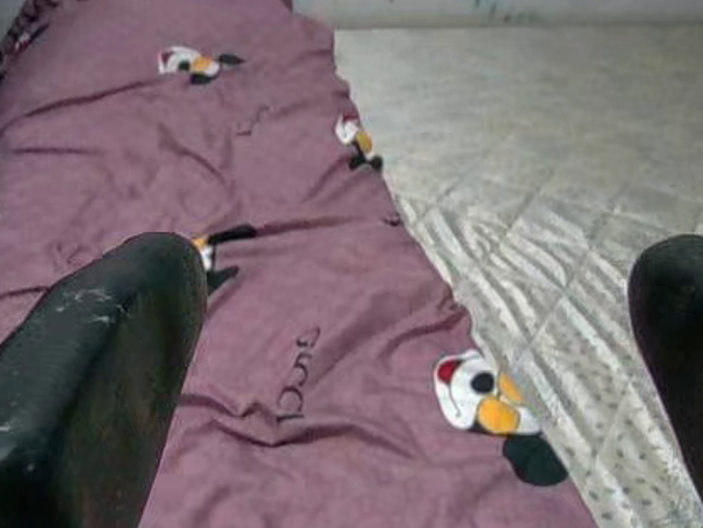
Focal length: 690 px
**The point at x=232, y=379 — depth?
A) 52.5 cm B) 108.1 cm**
A) 52.5 cm

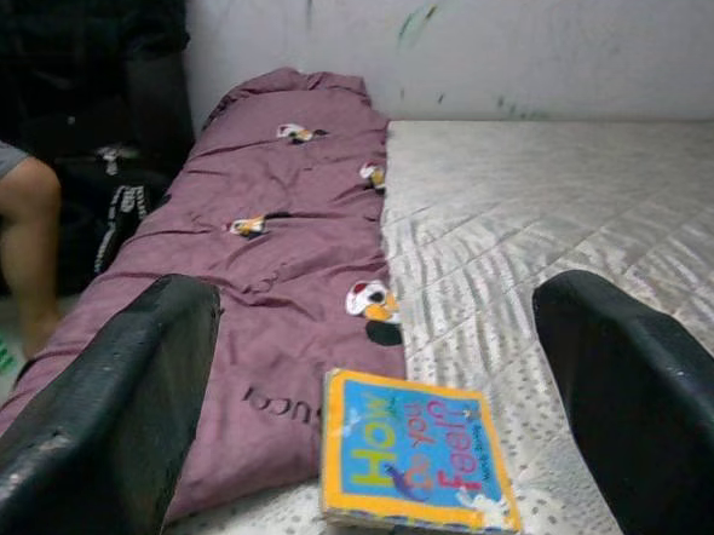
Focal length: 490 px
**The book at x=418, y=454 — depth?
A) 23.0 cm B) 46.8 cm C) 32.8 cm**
B) 46.8 cm

